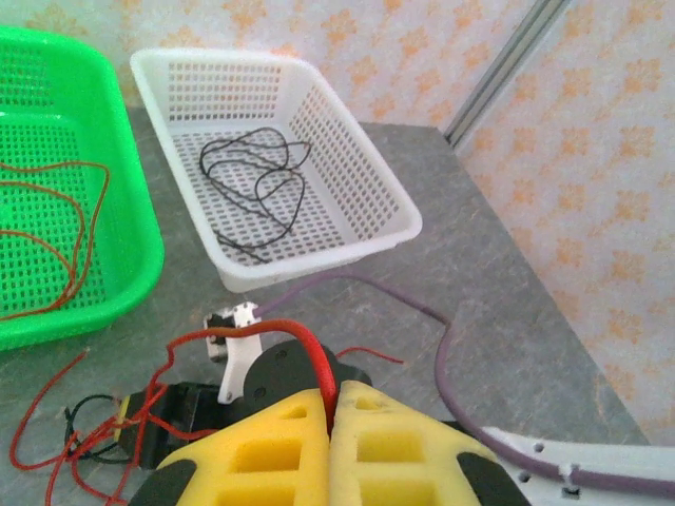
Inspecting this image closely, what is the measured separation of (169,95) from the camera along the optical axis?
551mm

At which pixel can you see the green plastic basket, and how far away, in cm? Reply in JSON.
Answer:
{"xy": [131, 178], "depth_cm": 39.7}

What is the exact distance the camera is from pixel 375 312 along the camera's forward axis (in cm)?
53.4

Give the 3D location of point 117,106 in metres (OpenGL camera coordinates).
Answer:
(-0.232, 0.159, -0.444)

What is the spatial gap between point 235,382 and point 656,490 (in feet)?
0.80

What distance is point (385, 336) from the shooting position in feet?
1.70

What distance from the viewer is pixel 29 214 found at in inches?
17.13

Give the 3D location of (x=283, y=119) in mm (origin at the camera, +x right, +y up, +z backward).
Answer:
(-79, 215, -661)

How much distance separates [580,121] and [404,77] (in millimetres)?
301

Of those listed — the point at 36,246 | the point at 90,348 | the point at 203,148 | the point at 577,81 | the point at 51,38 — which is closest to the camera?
the point at 90,348

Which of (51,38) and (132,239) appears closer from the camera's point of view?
(132,239)

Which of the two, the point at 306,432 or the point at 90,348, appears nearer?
the point at 306,432

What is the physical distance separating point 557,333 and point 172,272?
56.3 centimetres

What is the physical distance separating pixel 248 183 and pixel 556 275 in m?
0.56

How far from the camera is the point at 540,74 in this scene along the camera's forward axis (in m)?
0.72

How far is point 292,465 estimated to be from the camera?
0.231 ft

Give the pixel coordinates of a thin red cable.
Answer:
[300, 335]

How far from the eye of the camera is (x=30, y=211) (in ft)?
1.43

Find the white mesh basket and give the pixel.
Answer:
(359,169)

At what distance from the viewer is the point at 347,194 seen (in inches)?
22.93
